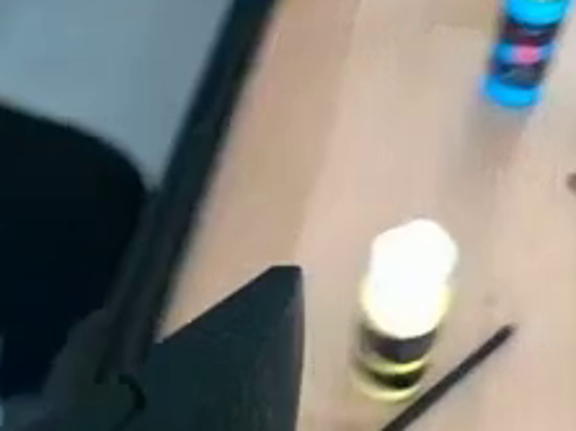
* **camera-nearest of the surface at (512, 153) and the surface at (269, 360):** The surface at (269, 360)
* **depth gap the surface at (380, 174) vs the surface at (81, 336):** 9 cm
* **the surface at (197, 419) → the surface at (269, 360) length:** 2 cm
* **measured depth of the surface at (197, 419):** 7 cm
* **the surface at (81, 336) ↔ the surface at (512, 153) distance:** 24 cm
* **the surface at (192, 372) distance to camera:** 8 cm
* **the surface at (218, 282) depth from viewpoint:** 41 cm
